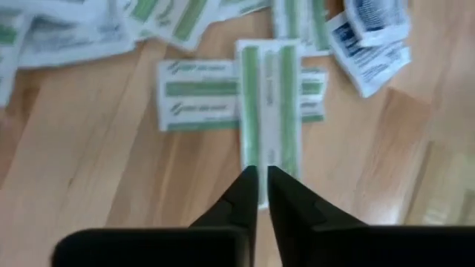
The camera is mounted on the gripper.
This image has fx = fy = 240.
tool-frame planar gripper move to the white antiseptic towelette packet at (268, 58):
right by 4 millimetres, then up by 48 millimetres
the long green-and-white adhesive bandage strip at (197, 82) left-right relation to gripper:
left
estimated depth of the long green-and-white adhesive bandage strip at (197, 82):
121 millimetres
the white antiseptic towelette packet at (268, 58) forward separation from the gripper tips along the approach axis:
41 millimetres
